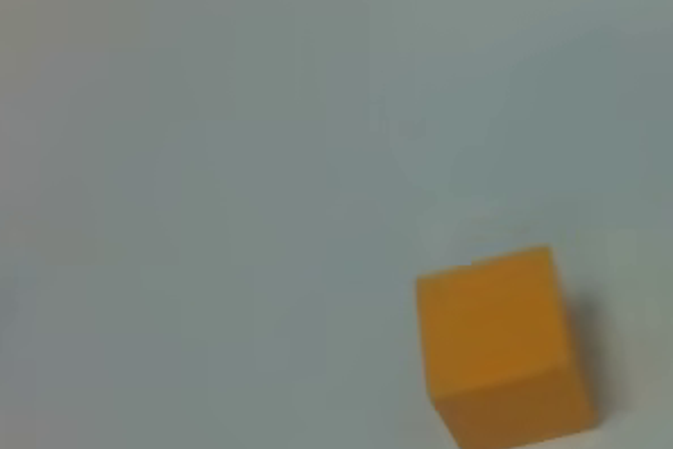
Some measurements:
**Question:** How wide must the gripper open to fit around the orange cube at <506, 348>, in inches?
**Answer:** 1.5in

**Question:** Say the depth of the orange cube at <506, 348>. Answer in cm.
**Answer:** 32.3cm

